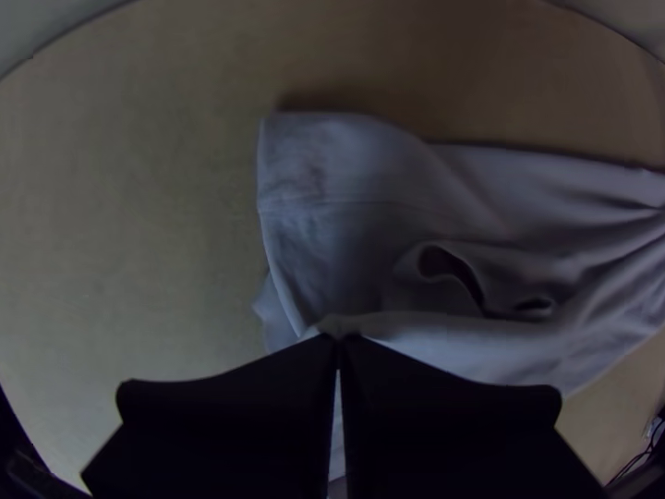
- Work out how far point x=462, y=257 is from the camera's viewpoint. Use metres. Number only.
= 0.172
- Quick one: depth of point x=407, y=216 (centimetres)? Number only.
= 16.4
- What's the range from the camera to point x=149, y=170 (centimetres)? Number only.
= 15.8
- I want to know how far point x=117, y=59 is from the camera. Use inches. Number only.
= 5.6
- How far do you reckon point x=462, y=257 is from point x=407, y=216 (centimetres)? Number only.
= 4.1
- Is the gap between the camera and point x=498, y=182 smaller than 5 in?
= No
